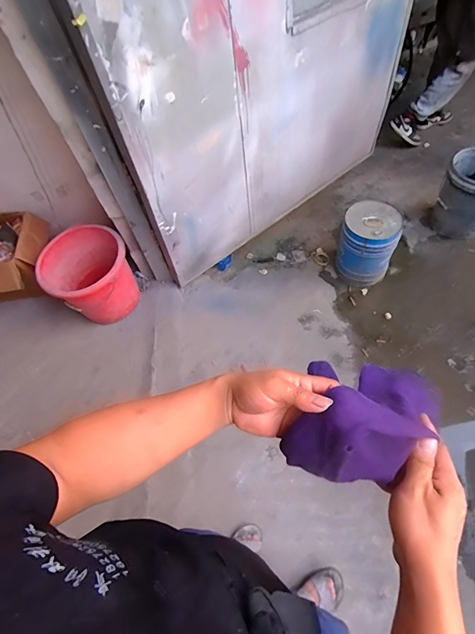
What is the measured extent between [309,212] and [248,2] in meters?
1.260

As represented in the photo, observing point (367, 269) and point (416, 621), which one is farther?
point (367, 269)

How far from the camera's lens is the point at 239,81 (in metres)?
1.275

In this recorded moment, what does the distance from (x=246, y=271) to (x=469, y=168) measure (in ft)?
4.466

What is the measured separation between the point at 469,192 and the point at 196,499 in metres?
1.941

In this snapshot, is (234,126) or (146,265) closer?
(234,126)

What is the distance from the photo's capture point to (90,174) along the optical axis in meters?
1.349

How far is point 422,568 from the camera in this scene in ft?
0.957

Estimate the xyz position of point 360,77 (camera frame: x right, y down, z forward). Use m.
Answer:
(0.605, -1.178, 1.709)

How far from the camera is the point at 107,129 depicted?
1143 mm

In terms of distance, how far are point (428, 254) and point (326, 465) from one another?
198.3 cm

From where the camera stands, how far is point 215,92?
122.5 cm

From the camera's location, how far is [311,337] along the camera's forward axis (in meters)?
1.729

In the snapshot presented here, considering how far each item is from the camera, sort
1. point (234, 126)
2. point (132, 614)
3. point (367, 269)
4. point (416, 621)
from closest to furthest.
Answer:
point (132, 614) → point (416, 621) → point (234, 126) → point (367, 269)

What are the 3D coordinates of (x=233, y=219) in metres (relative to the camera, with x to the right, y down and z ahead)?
(-0.019, -0.480, 1.718)

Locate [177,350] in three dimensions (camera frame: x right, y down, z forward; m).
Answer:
(-0.283, 0.158, 1.654)

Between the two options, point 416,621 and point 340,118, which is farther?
point 340,118

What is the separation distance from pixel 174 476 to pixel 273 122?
1.502 metres

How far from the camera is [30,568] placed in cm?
21.4

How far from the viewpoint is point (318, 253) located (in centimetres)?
208.8

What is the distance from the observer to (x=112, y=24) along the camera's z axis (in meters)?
0.901

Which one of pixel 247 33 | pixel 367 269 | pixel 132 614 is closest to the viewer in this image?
pixel 132 614

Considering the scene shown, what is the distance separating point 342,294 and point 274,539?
4.022ft
